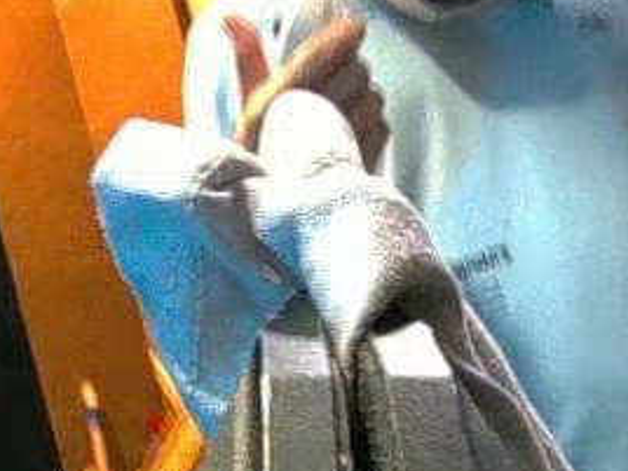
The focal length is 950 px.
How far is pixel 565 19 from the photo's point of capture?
649 mm

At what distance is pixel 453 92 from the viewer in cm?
62.3

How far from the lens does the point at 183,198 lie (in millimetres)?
118

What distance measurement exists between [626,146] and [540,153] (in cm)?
6.8

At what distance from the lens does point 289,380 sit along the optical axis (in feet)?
0.272

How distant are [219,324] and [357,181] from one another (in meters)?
0.028

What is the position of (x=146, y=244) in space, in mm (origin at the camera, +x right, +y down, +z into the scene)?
(-23, 1, 127)

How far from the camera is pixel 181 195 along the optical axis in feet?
0.390

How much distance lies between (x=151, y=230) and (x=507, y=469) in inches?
2.49

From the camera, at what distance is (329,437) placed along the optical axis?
7.9 centimetres

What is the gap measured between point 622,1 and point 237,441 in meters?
0.662

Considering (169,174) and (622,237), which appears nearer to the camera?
(169,174)

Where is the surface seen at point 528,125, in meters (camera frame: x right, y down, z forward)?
(0.139, -0.073, 0.625)

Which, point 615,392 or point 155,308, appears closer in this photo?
point 155,308

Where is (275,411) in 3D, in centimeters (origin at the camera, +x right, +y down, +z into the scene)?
(-0.3, 1.5, 8.0)

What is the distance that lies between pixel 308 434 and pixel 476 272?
52.9cm

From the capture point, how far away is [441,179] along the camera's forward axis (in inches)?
23.92

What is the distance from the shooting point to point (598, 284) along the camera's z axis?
612 mm

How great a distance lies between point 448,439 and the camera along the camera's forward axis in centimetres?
7.9
